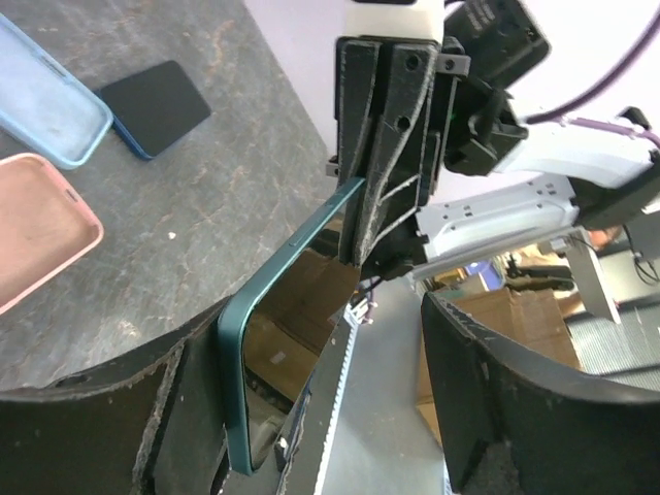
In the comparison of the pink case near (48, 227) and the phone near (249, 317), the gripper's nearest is the phone.
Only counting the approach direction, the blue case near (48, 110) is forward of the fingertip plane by 0.193 metres.
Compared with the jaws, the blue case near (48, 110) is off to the left.
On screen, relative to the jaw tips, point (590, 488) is lower.
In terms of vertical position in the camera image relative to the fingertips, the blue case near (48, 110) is further up.
